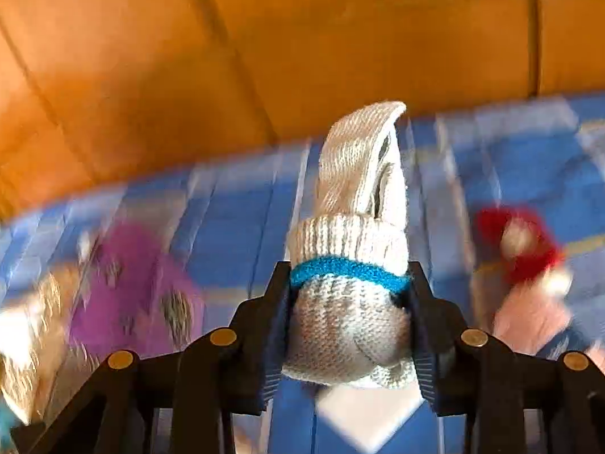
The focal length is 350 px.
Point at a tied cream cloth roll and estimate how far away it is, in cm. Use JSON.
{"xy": [347, 253], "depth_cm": 10.6}
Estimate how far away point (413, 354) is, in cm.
9.5
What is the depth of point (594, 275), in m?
0.239
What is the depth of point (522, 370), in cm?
6.9
